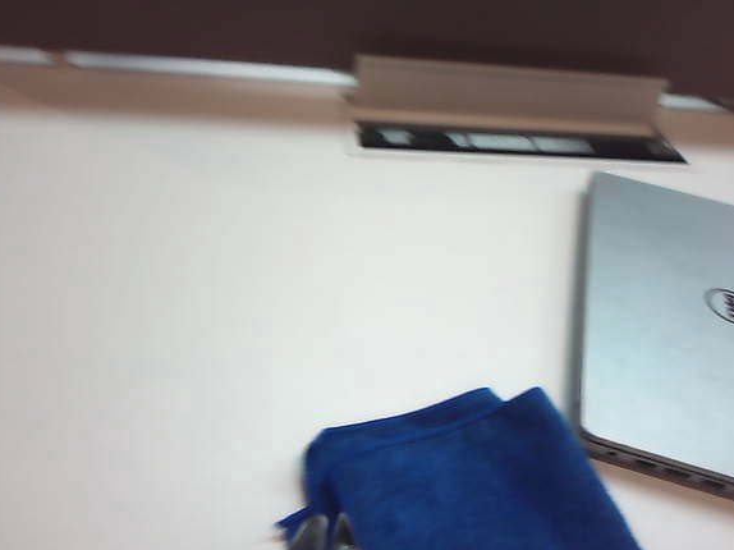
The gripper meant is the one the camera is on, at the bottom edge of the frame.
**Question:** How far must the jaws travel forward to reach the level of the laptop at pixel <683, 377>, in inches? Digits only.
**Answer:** 10.1

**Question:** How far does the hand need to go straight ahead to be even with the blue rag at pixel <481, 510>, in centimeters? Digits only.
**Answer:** 15.5

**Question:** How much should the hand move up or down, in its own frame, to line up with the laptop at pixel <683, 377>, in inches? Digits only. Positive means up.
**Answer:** -5.9

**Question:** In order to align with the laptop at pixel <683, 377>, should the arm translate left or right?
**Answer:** right

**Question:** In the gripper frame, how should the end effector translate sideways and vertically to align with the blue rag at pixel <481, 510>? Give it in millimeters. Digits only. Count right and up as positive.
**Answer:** (+59, -165)

